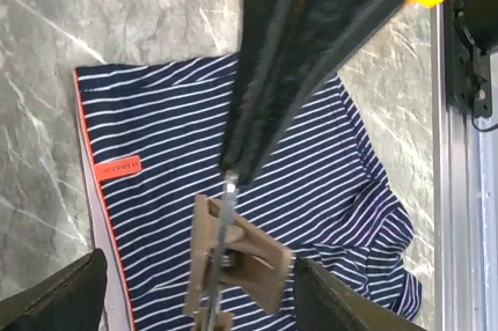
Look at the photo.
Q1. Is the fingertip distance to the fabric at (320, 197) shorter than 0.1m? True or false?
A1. False.

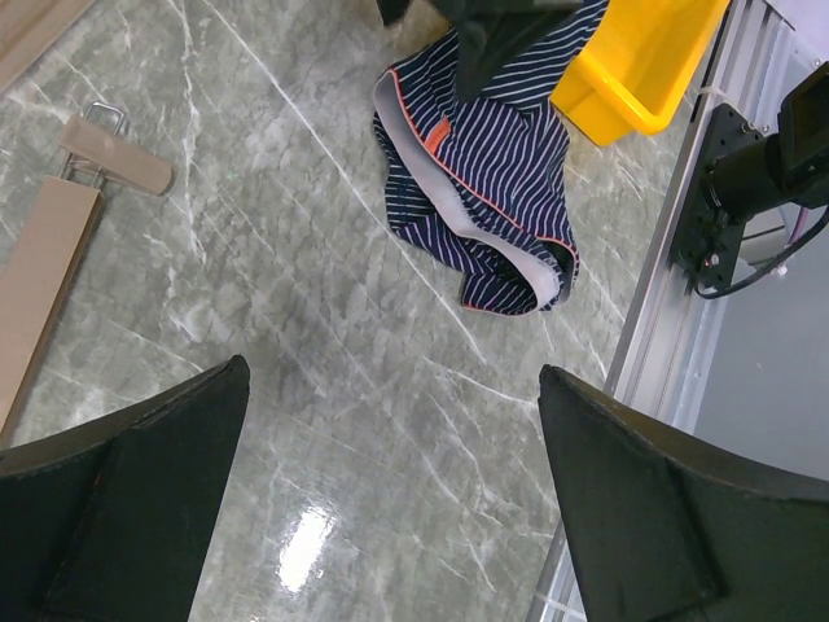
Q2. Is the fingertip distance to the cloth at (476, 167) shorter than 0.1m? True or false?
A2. False.

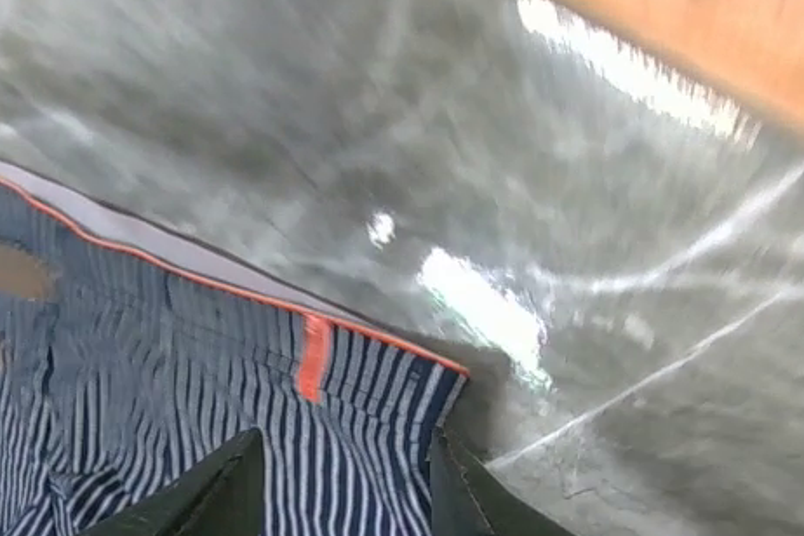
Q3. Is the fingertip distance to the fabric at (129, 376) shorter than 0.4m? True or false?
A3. True.

